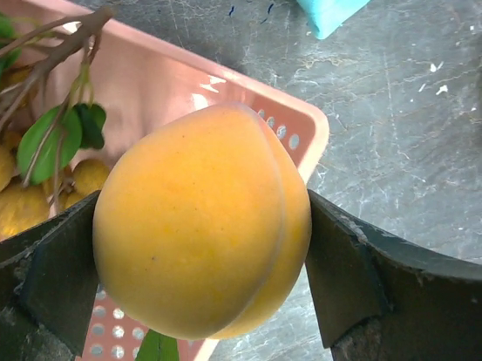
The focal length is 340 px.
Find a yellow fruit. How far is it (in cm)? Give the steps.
Location: (188, 228)
Edges: (152, 133), (230, 323)
Apparent size = sqrt((230 - 152)^2 + (323 - 133)^2) = 205 px
Real size: about 6.3 cm
Distance from the camera = focal length * real size / apparent size = 340 * 6.3 / 205 = 10.4 cm
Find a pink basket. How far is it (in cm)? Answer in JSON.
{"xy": [149, 82], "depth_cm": 23.0}
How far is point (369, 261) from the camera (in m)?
0.08
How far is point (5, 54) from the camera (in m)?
0.14
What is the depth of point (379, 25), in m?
0.26
